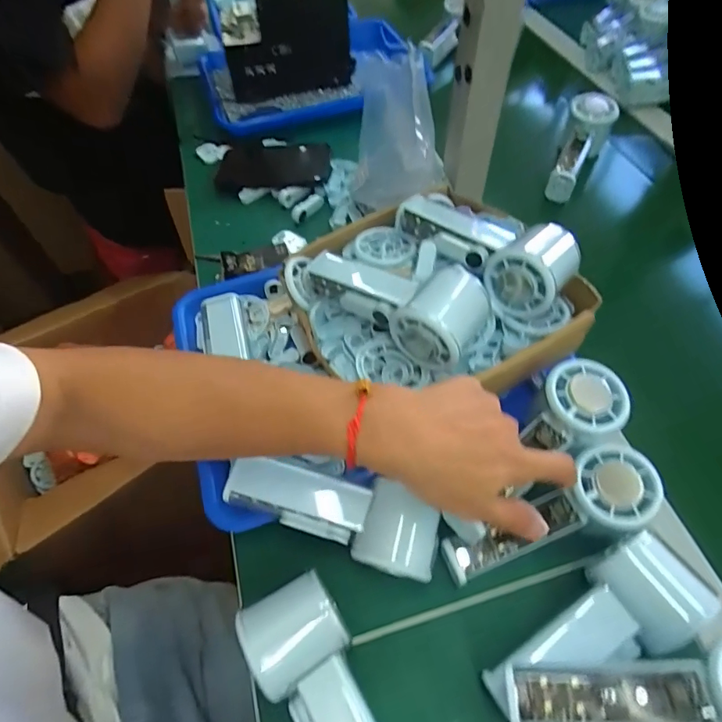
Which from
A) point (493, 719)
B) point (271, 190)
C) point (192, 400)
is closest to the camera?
point (192, 400)

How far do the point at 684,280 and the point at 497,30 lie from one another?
50.8 cm

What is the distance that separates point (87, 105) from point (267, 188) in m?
0.292

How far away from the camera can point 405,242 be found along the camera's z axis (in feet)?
1.377

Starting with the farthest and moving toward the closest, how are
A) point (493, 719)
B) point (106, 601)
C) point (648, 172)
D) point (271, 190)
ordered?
1. point (648, 172)
2. point (271, 190)
3. point (106, 601)
4. point (493, 719)

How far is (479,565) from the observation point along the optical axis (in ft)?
1.050

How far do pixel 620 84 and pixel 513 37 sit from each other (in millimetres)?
340

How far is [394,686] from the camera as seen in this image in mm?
313

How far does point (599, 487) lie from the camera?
1.047 ft

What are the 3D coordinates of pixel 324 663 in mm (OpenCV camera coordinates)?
(-22, 186, 288)

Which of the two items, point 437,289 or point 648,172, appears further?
point 648,172

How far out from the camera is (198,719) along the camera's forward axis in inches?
14.39

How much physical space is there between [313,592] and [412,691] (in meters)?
0.095

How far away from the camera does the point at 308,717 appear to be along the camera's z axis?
11.01 inches

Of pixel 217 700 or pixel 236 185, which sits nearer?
pixel 217 700

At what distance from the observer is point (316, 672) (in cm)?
28.5

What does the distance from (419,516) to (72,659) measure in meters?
0.303

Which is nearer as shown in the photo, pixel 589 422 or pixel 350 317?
pixel 589 422

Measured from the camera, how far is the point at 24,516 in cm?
65.2

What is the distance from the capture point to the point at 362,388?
0.260 meters

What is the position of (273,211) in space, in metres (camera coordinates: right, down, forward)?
(-0.110, -0.189, 0.587)

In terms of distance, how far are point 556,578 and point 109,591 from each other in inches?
15.91

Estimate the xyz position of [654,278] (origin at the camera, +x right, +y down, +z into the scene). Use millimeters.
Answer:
(451, -127, 716)
